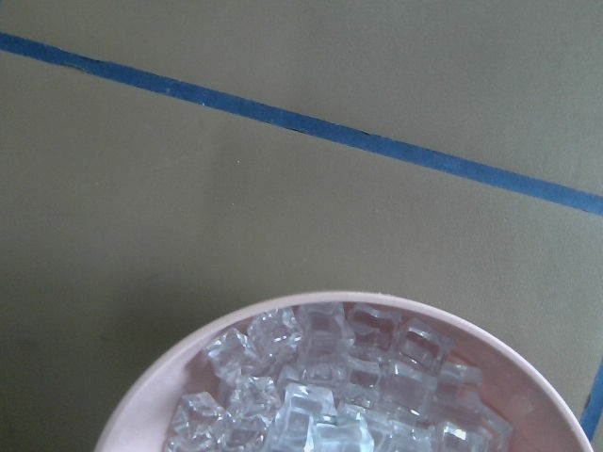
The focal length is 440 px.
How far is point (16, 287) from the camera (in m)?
0.26
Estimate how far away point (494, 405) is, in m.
0.20
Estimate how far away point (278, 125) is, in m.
0.25
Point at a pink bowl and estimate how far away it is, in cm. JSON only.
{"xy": [545, 426], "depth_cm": 17.7}
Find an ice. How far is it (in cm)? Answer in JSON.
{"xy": [233, 357], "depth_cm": 20.4}
